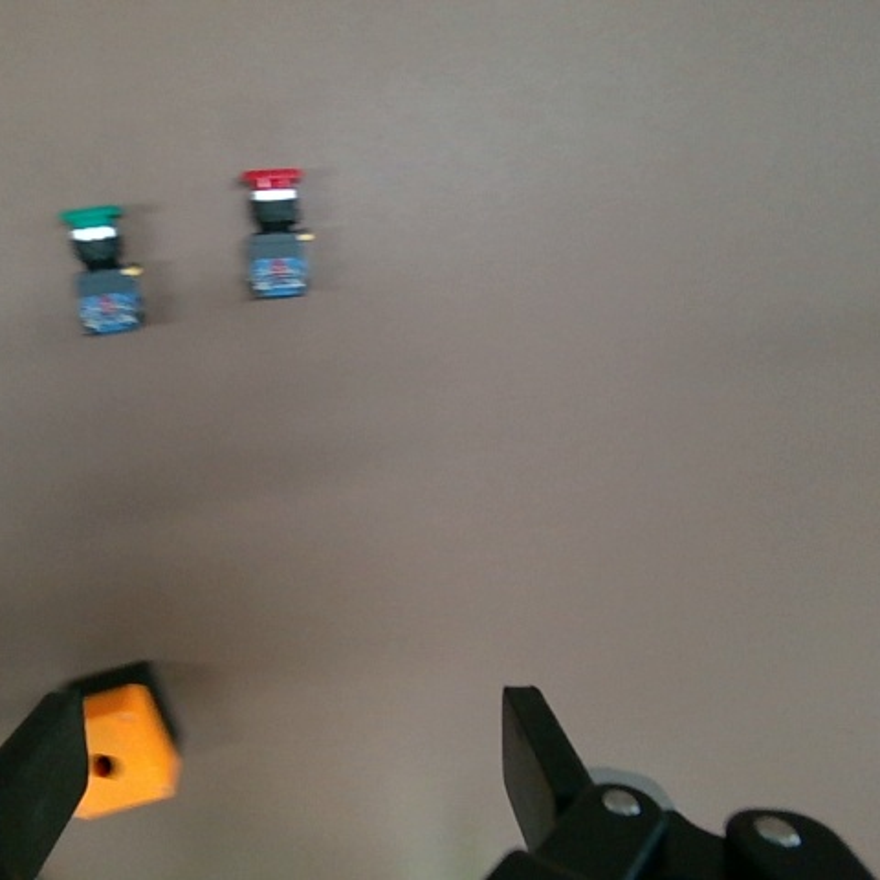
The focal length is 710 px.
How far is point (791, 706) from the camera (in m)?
0.598
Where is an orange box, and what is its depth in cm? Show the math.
Location: (129, 743)
Edge pixels: (128, 682), (128, 809)
Apparent size = 809 - 682 = 127 px
Actual size: about 9.2 cm
Depth = focal length * actual size / apparent size = 710 * 9.2 / 127 = 51.4 cm
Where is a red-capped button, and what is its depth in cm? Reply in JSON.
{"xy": [277, 230], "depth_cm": 44.5}
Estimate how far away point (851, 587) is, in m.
0.565
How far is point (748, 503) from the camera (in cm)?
53.8
